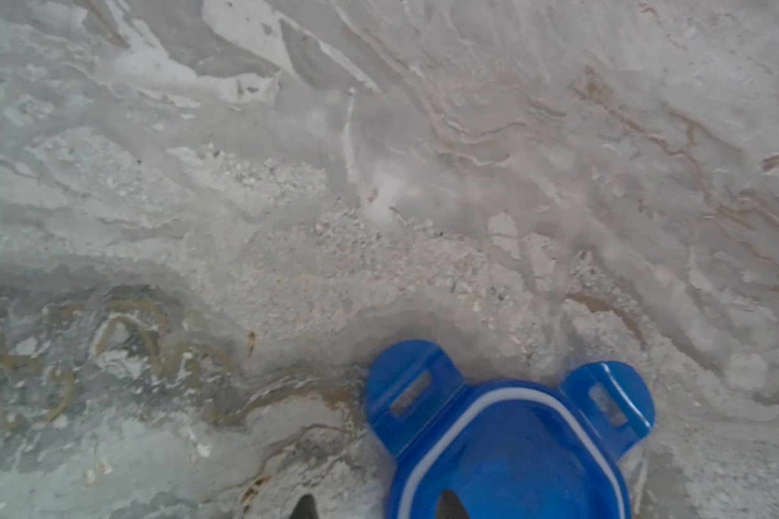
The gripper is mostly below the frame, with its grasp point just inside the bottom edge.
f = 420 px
1. From this vantage point, how far off is the blue lid at [525, 446]? In inches, please. Just the number.
5.8
2. Looking at the gripper, is the blue lid at [525, 446] off to its left or its right?
right
